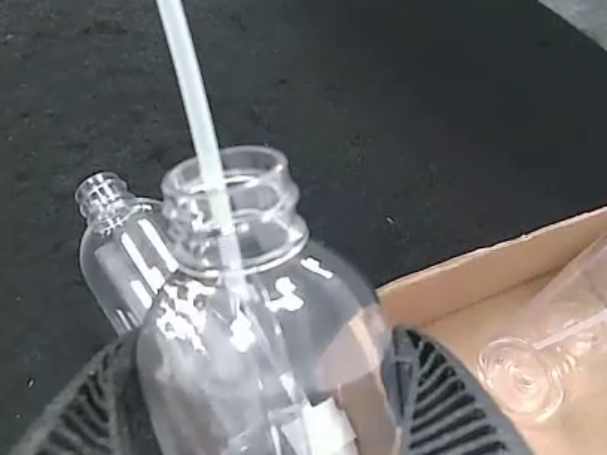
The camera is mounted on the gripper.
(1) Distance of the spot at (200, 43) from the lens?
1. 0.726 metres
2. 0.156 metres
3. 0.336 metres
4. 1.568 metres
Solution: 3
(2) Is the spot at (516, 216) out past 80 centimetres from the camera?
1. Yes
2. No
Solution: 2
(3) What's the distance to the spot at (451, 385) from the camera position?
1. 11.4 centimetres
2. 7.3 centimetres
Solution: 1
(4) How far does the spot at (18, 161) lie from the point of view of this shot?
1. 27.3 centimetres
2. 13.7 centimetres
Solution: 1
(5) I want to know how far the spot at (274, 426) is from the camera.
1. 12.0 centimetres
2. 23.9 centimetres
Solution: 1
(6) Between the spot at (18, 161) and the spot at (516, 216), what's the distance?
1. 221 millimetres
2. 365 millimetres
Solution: 1
